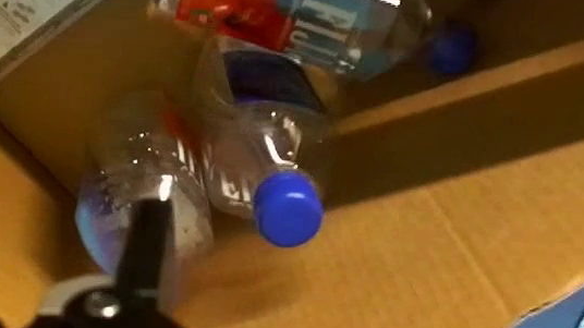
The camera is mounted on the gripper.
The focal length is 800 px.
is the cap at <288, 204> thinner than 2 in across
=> yes
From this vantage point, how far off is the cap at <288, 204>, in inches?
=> 14
